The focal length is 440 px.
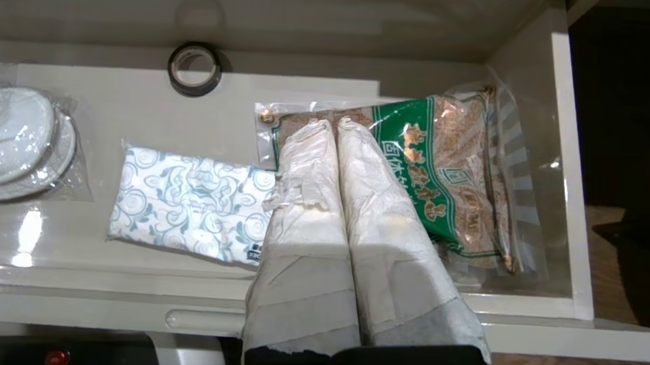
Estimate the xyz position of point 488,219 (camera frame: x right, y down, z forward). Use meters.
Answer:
(0.165, 0.037, 0.459)

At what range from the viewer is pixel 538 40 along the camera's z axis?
423 millimetres

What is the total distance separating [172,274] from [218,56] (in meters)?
0.260

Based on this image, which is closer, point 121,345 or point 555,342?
point 555,342

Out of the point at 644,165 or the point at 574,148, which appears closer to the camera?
the point at 574,148

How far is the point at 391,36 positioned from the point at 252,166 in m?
0.207

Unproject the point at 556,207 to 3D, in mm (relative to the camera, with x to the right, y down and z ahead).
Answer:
(200, 21, 397)

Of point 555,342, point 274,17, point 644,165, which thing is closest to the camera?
point 555,342

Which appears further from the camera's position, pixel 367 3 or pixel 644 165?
pixel 644 165

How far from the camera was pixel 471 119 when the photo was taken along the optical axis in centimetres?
49.6

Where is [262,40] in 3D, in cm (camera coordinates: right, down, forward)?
(-7.2, -16.5, 50.1)

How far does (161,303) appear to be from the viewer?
0.291 meters

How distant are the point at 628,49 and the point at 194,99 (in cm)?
101.4

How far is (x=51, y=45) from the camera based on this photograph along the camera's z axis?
0.520 m

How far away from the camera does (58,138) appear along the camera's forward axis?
18.68 inches

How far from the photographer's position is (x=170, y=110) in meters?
0.517

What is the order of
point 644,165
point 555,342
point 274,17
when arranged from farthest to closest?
point 644,165 > point 274,17 > point 555,342

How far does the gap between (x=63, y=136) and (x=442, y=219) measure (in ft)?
1.399

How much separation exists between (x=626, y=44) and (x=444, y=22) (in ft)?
2.734

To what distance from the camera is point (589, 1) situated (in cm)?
39.8

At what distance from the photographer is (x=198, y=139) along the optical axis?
0.513 metres

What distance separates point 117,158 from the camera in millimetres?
504

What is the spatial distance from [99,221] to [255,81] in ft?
0.802
